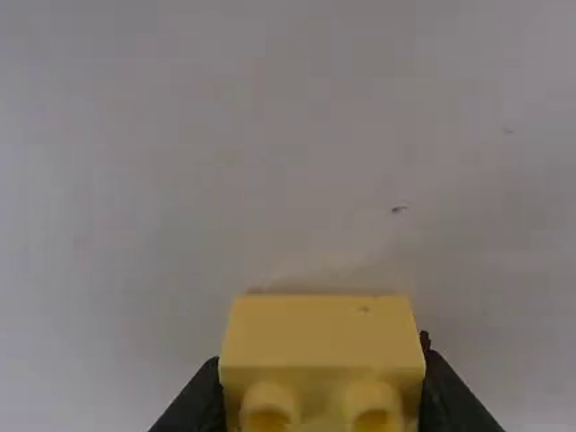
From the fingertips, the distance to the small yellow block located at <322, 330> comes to 0.5in.
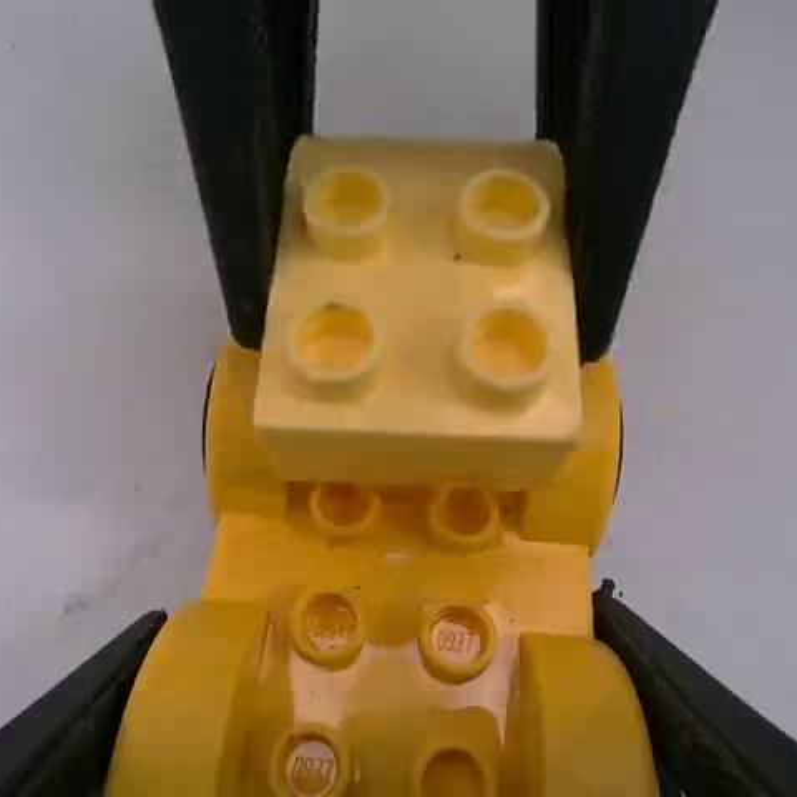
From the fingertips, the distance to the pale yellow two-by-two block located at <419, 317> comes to 2.0in.
